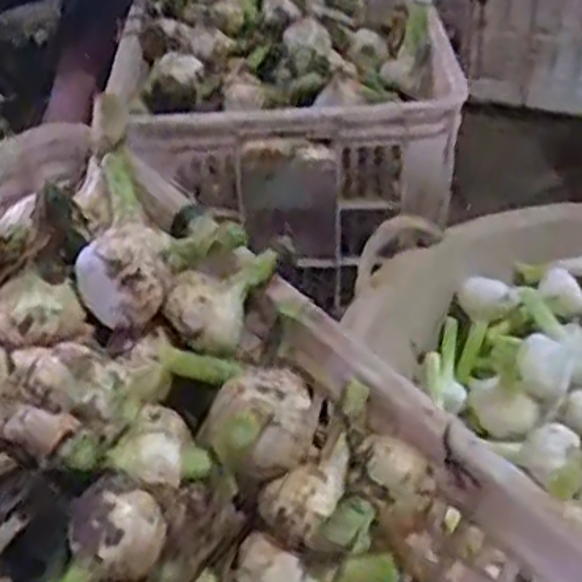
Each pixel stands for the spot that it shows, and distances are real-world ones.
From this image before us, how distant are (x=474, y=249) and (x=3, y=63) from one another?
733mm

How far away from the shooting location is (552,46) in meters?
1.14

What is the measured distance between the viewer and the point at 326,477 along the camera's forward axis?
0.49 meters

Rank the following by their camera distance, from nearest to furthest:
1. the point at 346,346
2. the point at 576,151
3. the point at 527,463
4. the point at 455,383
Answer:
the point at 346,346 < the point at 527,463 < the point at 455,383 < the point at 576,151

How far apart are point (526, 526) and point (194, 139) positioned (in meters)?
0.49

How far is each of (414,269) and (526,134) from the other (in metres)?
0.50

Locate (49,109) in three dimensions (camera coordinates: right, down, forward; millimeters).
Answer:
(-340, -255, 1263)

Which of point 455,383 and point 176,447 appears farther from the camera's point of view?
point 455,383

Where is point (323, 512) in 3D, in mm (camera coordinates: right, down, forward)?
(17, 115, 484)

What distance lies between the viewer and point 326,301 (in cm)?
97.0

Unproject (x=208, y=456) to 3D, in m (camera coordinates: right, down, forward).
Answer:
(-0.045, 0.089, 0.497)

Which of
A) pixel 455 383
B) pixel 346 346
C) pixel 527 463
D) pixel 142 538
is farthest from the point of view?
pixel 455 383

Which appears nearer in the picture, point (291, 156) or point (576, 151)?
point (291, 156)

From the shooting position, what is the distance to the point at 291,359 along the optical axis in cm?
54.9

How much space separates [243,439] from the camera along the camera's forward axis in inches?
16.96

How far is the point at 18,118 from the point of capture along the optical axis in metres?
1.29

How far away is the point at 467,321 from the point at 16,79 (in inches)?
29.66

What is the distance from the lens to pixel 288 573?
48.3 cm

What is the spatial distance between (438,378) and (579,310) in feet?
0.48

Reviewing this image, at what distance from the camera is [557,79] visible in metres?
1.22

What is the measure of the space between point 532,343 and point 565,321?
72 millimetres

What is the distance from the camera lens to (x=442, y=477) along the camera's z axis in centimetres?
50.8
